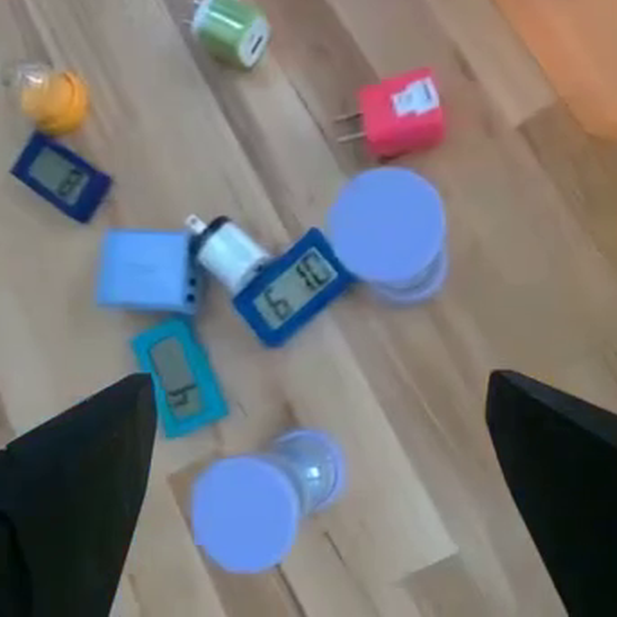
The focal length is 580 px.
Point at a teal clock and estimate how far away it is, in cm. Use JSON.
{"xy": [168, 349], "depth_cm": 33.6}
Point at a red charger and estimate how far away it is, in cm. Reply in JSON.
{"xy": [400, 105], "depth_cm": 28.7}
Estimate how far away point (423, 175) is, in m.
0.314
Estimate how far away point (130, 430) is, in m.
0.090
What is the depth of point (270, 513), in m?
0.219
